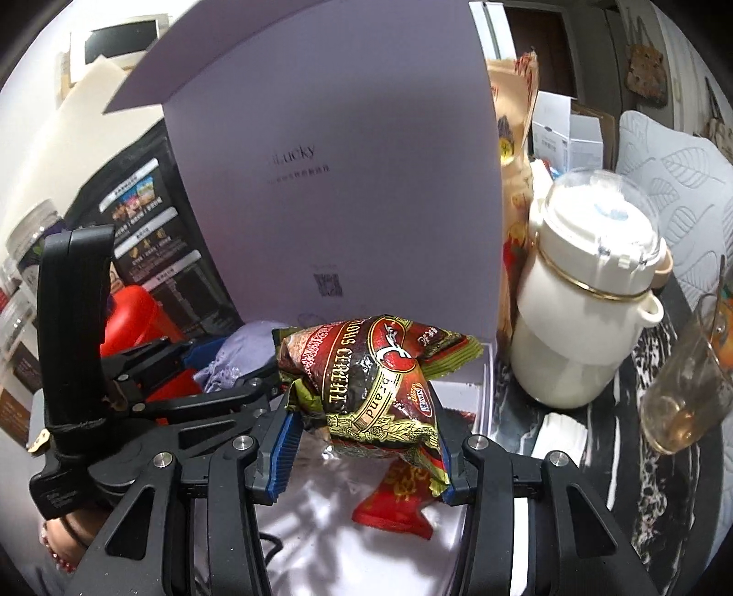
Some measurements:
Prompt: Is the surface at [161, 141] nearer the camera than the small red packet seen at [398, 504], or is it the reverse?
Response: the small red packet seen at [398, 504]

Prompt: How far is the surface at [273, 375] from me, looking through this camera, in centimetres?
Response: 15.2 cm

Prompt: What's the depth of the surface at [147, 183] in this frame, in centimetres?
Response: 18.5 cm

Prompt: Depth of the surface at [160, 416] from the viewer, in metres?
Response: 0.101 m

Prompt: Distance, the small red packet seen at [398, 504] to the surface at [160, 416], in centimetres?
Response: 13.9 cm

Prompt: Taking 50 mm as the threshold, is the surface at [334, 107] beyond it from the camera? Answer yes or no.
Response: yes

